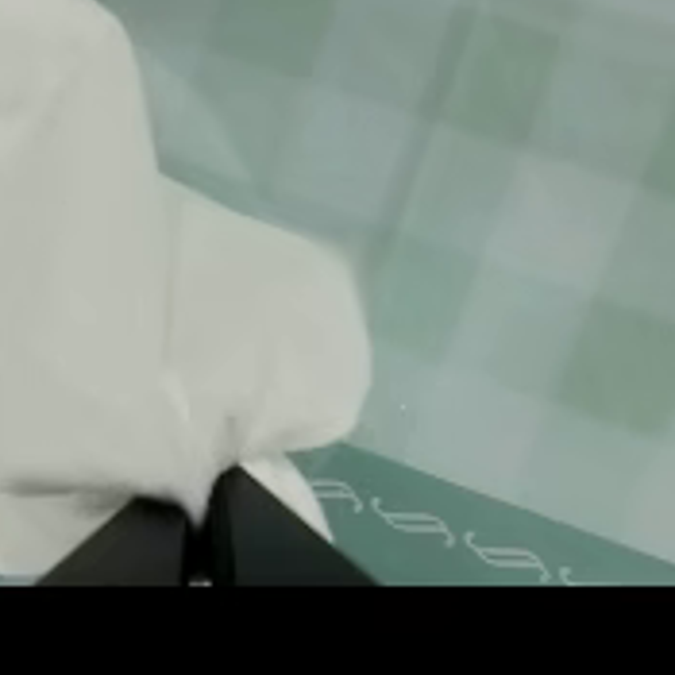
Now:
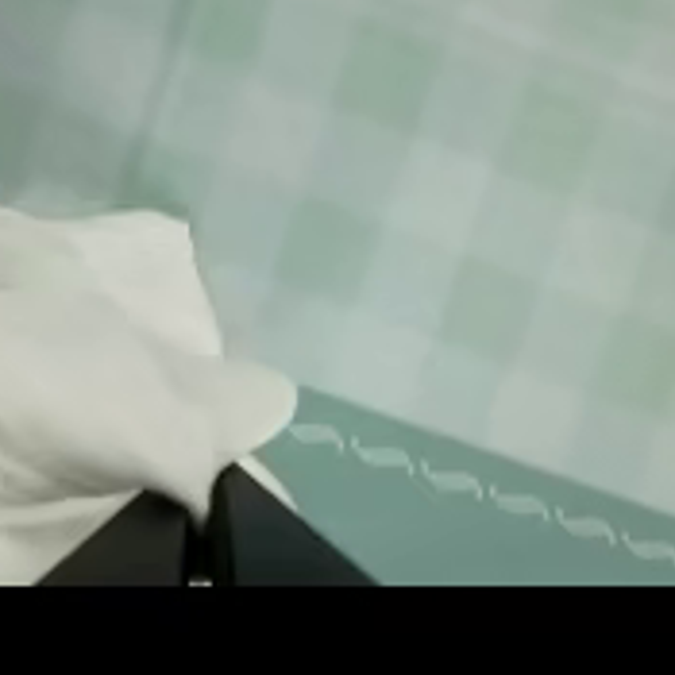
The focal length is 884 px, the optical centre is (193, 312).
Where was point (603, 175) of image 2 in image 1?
out of view
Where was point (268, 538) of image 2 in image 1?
on the gripper
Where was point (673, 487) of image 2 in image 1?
out of view
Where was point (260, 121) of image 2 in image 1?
[553, 208]
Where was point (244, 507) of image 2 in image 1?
on the gripper
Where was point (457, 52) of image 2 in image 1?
out of view
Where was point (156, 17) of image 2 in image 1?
[415, 78]
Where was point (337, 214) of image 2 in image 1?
[662, 332]
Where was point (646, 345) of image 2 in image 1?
out of view
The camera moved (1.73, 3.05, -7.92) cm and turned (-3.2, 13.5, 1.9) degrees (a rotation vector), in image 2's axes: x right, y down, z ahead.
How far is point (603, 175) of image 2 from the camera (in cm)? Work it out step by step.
Match in image 1: out of view, so can't triangulate
Depth by eye ≈ 41.2 cm
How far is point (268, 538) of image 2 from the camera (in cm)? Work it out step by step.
Match in image 1: it moves with the camera, so can't triangulate
Depth by eye ≈ 14.9 cm
